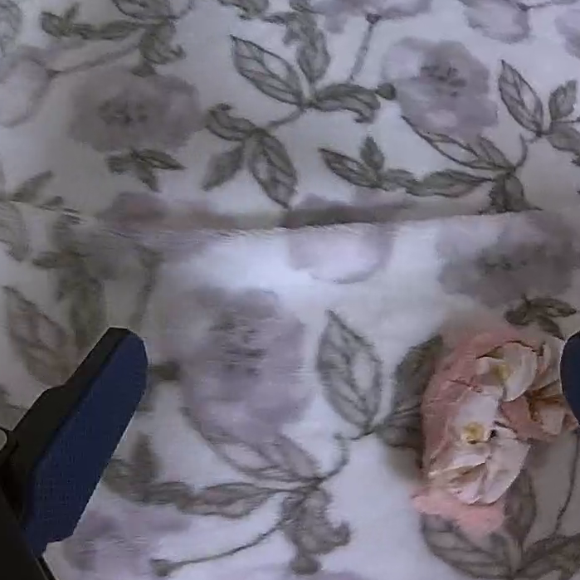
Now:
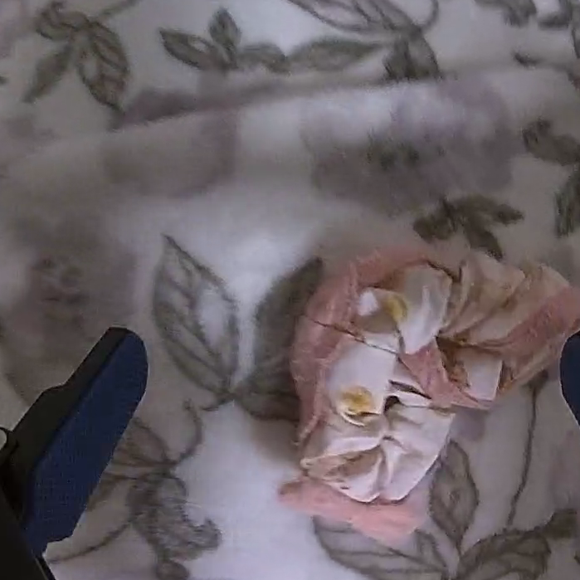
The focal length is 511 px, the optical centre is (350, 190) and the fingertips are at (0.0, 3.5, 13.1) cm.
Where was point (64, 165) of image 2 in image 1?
[250, 250]
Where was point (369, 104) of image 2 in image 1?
[482, 227]
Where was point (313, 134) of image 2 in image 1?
[443, 246]
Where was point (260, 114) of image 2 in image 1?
[408, 229]
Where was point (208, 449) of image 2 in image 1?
[351, 468]
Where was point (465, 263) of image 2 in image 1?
[545, 343]
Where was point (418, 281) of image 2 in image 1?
[516, 353]
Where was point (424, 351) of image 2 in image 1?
[517, 400]
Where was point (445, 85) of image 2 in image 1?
[533, 216]
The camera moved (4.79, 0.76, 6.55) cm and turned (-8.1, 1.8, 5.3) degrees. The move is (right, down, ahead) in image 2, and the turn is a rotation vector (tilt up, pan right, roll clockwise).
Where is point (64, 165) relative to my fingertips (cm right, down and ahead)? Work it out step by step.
Match in image 1: (250, 250)
Lens distortion: too large to triangulate
Depth ≈ 15.3 cm
Right of the camera ≈ -9.7 cm
Down from the camera ≈ -0.8 cm
Offset = (right, down, depth) − fingertips = (-9.7, -0.8, 15.3) − (0.0, 3.5, 13.1) = (-9.7, -4.3, 2.2) cm
Between the fingers? no
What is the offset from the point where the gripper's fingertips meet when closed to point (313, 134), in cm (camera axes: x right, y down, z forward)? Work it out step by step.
Match in image 1: (443, 246)
Lens distortion: small
Corrected for the turn = (443, 246) rotated by (8.1, -1.8, -5.3) degrees = (428, 166)
Shift in x = 428 − 313 = 115 px
Pixels from centre = 428 − 350 = 78 px
Depth = (focal length × move right − pixels from centre × move ahead) / shift = (511 × 4.79 − 78 × 6.55) / 115 = (2447.69 − 510.9) / 115 = 1936.79 / 115 = 16.8 cm
Right of the camera = (x − centre x) × depth / focal length = (313 − 350) × 16.8 / 511 = -1.2 cm
Down from the camera = (y − centre y) × depth / focal length = (134 − 190) × 16.8 / 511 = -1.8 cm
Offset = (right, down, depth) − fingertips = (-1.2, -1.8, 16.8) − (0.0, 3.5, 13.1) = (-1.2, -5.3, 3.7) cm
Between the fingers? no
